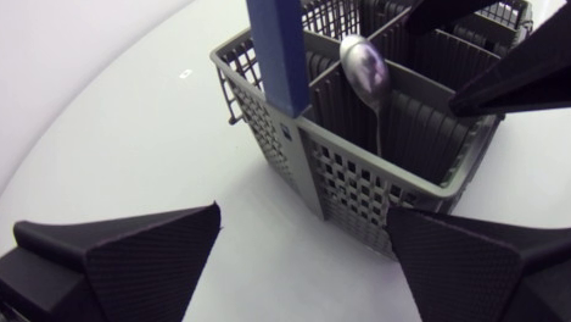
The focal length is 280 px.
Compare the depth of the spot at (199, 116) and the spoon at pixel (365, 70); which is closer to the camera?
The spoon at pixel (365, 70).
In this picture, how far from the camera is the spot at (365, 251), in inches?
7.3 in.
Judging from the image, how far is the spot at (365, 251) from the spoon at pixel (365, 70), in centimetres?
12.8 cm.
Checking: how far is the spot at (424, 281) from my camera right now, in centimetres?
7.3 cm.
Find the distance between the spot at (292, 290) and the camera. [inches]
7.2 in.
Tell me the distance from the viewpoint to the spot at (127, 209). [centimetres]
25.4 cm.
